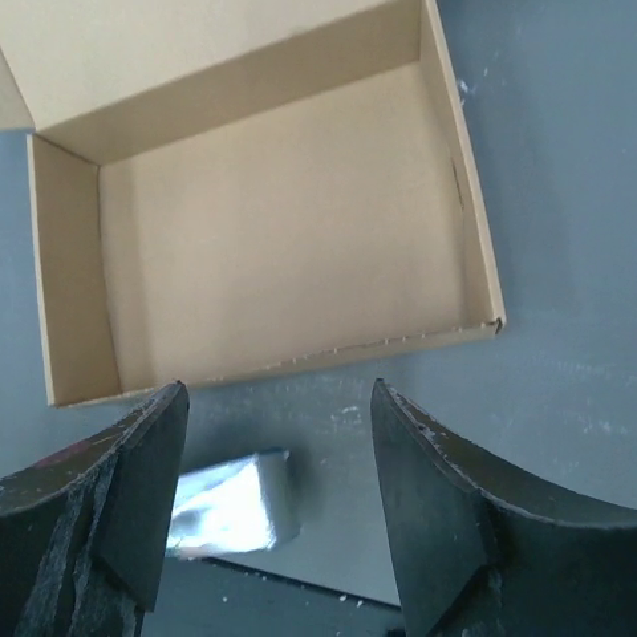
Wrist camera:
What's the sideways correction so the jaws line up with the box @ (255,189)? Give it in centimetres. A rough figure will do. left: 2
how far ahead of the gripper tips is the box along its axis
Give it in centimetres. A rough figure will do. 21
